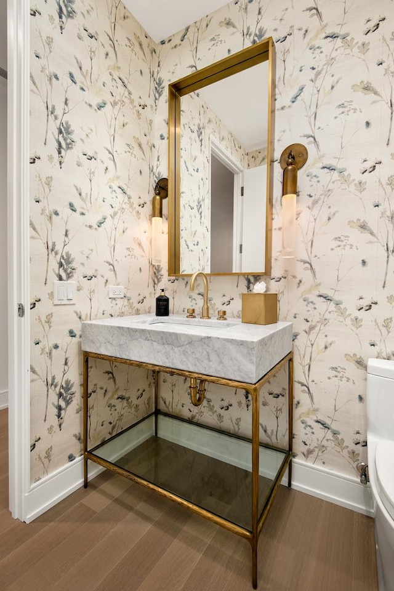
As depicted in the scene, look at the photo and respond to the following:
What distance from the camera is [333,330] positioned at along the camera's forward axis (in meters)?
1.34

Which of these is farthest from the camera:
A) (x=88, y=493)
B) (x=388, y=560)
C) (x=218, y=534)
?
(x=88, y=493)

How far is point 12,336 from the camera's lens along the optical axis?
1196 mm

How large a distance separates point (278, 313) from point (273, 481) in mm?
760

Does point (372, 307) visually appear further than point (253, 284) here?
No

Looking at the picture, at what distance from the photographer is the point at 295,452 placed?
1447 mm

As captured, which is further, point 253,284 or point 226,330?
point 253,284

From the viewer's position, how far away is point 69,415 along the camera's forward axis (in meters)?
1.39

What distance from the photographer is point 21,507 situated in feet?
3.96

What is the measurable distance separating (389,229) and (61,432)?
1738mm

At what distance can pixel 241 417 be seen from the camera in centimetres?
159

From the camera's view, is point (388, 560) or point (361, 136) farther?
point (361, 136)

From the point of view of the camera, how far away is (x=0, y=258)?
2.37 metres

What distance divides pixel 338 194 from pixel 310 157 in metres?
0.23

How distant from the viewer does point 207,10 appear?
161 centimetres

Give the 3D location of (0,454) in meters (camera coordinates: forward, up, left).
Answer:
(1.67, -0.93, 1.15)

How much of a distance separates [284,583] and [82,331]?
49.5 inches

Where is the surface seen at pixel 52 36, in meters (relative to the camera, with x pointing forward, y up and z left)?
(1.25, 1.14, 0.63)

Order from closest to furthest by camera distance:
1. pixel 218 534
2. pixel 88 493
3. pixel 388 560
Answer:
pixel 388 560 < pixel 218 534 < pixel 88 493

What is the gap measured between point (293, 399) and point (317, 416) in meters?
0.13

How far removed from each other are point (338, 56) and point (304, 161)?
461mm

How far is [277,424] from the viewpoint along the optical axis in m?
1.50

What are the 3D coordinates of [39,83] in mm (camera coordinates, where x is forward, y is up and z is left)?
(1209, 898, 666)
